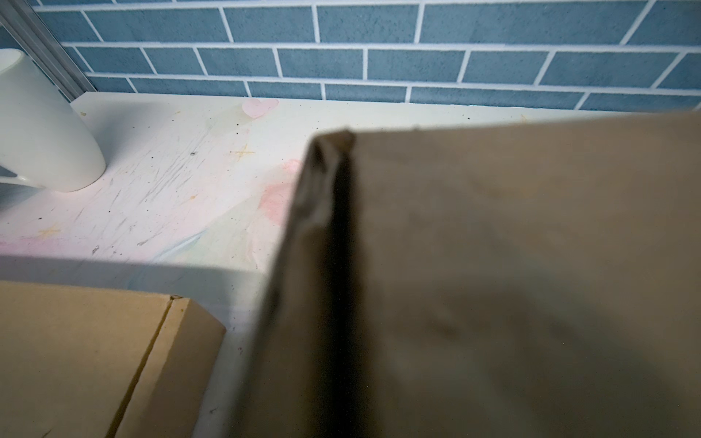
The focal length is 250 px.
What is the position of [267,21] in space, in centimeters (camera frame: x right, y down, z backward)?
(-9.5, -26.3, -31.8)

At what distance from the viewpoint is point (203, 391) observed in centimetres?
15.7

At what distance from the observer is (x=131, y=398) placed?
0.114 m

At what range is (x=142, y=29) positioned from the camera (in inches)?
14.00

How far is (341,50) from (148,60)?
0.313 m

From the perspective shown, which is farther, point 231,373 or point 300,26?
point 300,26

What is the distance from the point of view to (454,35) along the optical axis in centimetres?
29.1

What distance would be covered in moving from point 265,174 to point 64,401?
0.209 meters

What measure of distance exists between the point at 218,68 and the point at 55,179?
0.249 metres

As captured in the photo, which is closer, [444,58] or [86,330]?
[86,330]

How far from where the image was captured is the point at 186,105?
359 mm

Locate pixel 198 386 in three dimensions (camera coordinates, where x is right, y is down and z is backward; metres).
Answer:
(-0.087, 0.084, -0.151)

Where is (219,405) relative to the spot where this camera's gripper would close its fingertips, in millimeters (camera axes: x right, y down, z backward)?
(-75, 46, -60)

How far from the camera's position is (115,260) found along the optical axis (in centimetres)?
21.8

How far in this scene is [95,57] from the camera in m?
0.403

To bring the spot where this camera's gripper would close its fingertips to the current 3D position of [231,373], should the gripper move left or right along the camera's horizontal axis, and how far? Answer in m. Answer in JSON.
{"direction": "left", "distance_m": 0.072}

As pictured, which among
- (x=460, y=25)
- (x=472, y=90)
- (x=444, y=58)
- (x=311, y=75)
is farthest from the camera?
(x=311, y=75)

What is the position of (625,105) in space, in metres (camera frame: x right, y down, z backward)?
(0.358, -0.158, -0.311)

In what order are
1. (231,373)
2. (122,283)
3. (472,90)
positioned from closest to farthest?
(231,373), (122,283), (472,90)

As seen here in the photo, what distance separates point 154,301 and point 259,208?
0.121 m

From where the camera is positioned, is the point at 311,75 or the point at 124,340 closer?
the point at 124,340

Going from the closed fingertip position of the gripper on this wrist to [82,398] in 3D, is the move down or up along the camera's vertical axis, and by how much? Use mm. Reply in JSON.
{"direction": "down", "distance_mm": 18}

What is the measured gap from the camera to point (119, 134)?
329mm

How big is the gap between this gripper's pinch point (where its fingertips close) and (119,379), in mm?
108

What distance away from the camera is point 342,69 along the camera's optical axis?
1.131 ft

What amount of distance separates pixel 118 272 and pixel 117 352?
0.120 m

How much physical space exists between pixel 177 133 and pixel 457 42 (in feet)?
1.205
